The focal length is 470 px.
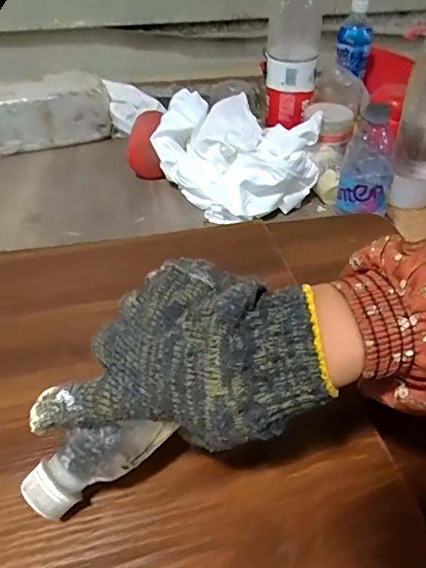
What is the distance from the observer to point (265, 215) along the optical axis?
72.4cm

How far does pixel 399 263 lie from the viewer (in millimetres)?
229

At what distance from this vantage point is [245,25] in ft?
3.748

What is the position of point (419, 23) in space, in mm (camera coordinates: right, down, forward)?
(479, -605, 1092)

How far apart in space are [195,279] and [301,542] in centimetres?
15.6

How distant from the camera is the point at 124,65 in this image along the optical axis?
1.166m

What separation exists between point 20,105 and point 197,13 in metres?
0.621

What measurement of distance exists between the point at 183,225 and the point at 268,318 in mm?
496

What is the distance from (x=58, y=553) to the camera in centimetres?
26.2

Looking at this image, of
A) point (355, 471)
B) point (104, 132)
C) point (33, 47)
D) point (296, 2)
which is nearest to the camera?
point (355, 471)

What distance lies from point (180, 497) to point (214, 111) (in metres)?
0.650

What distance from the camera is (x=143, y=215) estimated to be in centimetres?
73.5

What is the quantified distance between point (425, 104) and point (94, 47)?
0.753 m

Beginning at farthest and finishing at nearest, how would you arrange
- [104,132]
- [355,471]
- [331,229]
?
[104,132] → [331,229] → [355,471]

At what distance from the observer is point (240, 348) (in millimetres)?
224

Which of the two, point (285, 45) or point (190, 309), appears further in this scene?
point (285, 45)

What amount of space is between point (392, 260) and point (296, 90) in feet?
2.058

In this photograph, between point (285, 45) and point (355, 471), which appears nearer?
point (355, 471)

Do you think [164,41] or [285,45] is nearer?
[285,45]

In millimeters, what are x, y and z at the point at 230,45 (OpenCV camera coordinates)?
(40, -548, 1095)

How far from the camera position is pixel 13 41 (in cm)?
107.7

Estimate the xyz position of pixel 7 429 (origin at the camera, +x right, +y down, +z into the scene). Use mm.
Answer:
(-135, 95, 314)

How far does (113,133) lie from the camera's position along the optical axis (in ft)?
3.070
